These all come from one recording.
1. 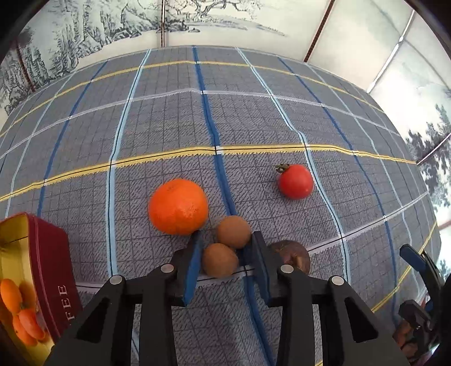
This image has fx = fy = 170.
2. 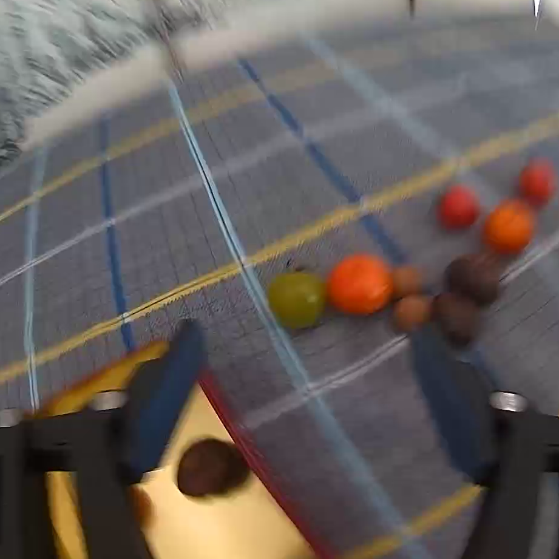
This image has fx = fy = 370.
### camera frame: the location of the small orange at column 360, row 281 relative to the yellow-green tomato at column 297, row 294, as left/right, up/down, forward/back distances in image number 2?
3.8 cm right / 0.8 cm up / 0.1 cm back

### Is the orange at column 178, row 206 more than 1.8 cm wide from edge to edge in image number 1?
Yes

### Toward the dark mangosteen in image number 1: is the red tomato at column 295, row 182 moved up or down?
Down

